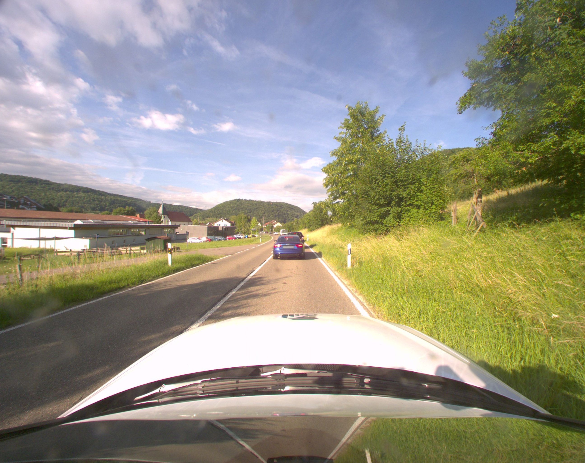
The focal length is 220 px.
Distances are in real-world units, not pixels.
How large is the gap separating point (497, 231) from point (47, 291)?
482 inches

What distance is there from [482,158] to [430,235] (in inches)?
144

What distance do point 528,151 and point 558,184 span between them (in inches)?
91.3

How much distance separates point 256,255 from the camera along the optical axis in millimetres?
14779

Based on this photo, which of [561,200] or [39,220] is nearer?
[561,200]

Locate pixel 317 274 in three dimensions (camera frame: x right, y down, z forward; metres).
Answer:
(0.76, 1.57, 7.91)

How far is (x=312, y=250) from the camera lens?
18095 mm

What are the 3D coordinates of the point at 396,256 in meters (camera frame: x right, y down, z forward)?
(3.64, 0.93, 7.99)

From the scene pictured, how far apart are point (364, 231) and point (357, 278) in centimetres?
1452

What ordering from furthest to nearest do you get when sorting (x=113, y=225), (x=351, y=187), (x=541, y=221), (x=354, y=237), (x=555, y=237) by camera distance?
(x=113, y=225) → (x=351, y=187) → (x=354, y=237) → (x=541, y=221) → (x=555, y=237)

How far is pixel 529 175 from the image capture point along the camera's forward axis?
683 cm

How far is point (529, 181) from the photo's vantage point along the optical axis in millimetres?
7827

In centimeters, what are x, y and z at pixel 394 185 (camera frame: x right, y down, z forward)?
(668, -302, 1491)

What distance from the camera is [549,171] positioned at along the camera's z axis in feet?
22.4

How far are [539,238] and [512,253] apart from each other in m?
0.63

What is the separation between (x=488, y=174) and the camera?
18.8 ft

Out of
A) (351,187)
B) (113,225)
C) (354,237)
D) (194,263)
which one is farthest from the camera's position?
(113,225)

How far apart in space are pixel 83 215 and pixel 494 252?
91283mm

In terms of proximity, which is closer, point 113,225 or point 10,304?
point 10,304

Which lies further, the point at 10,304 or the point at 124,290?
the point at 124,290

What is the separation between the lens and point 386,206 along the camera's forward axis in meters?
16.0

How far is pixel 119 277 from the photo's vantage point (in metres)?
6.55

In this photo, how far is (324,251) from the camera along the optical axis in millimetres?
15023
